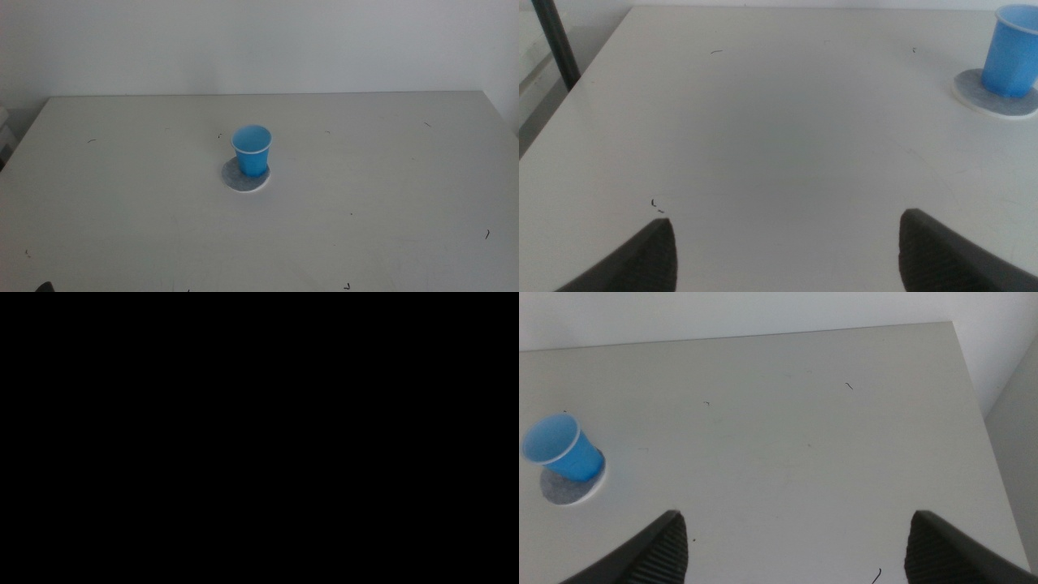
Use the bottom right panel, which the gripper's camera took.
Input: Please find the distance between the cup at column 562, row 449 and the gripper's fingertips. In centimetres, please. Digits only.
Output: 41.7
